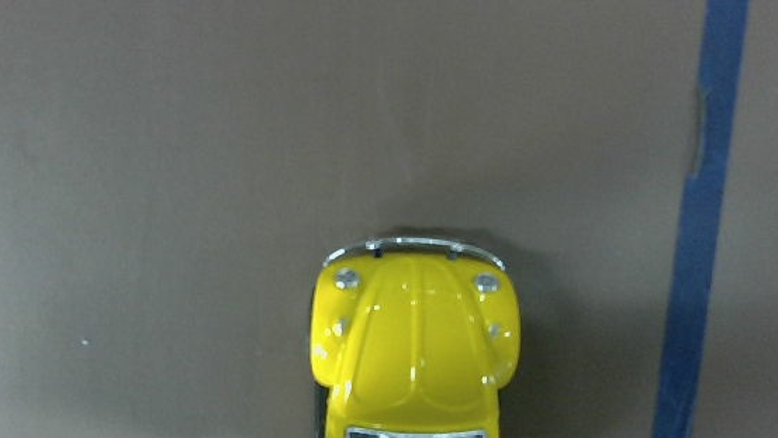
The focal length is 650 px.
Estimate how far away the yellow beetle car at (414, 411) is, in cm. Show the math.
Physical size: about 3.5 cm
Edges: (327, 411), (497, 411)
Apparent size = 497 - 327 = 170 px
Distance = focal length * physical size / apparent size = 650 * 3.5 / 170 = 13.4 cm
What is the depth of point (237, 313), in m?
0.16
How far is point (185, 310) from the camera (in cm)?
16.3
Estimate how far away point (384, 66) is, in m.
0.15
